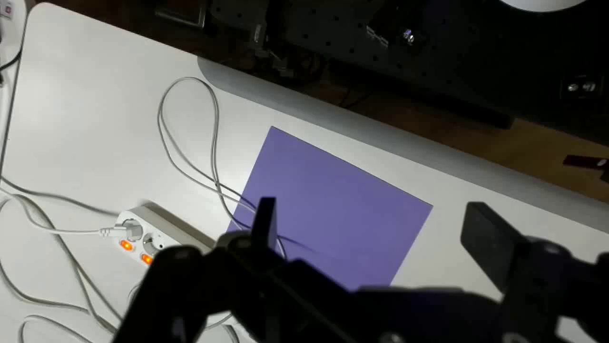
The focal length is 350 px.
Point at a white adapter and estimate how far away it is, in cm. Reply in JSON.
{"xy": [168, 232], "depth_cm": 54.1}
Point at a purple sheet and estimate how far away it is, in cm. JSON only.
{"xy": [356, 219], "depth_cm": 50.7}
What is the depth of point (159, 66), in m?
0.540
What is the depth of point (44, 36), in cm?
57.2
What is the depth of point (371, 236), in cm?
50.6
